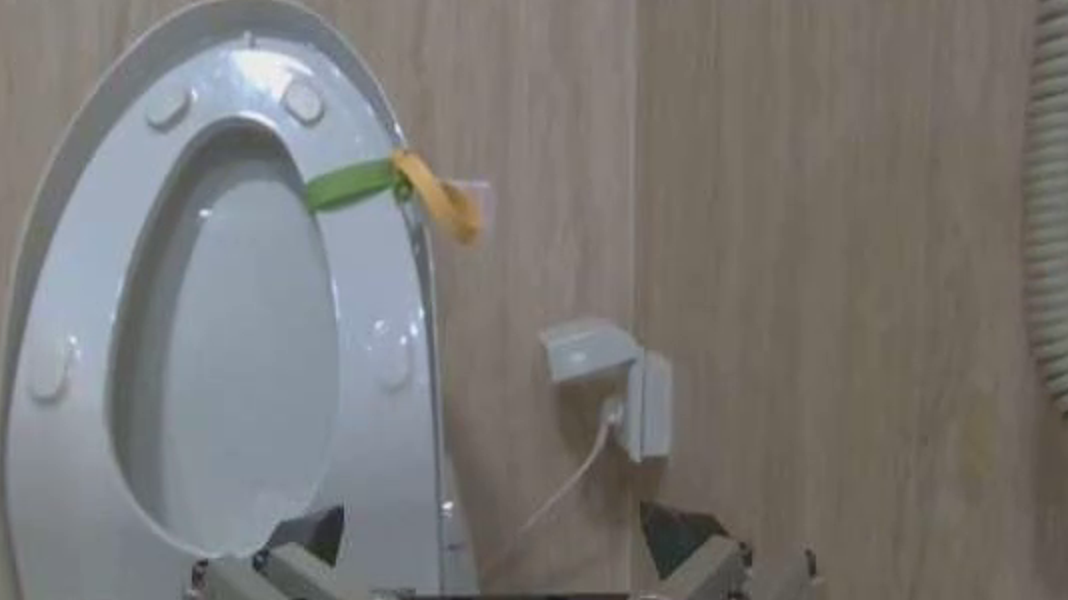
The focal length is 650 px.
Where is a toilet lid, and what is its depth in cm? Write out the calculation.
Pixel: (221, 373)
Endpoints: (6, 332), (431, 289)
Size in pixels = √((431 − 6)² + (332 − 289)²) = 427 px
Physical size ≈ 37.7 cm
Depth = focal length × physical size / size in pixels = 650 × 37.7 / 427 = 57.4 cm
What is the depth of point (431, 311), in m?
0.58
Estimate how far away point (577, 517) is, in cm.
95.6
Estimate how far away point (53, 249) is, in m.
0.58
